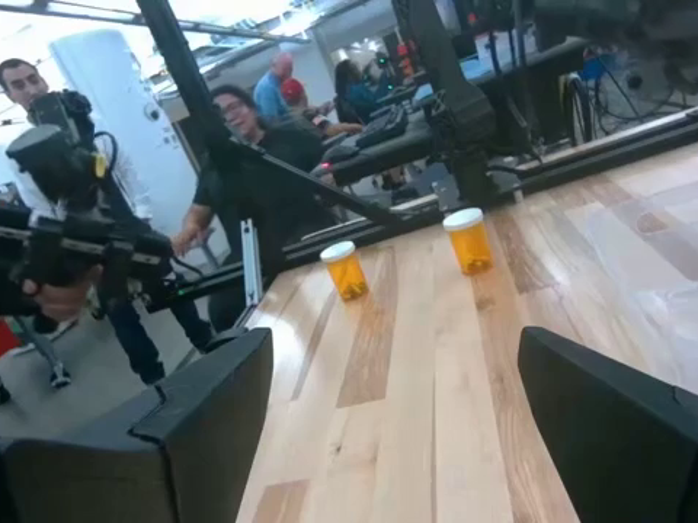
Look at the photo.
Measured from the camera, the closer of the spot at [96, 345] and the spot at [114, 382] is the spot at [114, 382].
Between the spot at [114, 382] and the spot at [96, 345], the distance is 92.0 cm.
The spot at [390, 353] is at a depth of 45.7 cm.
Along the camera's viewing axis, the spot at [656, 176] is 59.0 cm out.
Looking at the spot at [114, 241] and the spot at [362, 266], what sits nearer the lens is the spot at [114, 241].
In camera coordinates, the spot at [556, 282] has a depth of 45.9 cm.
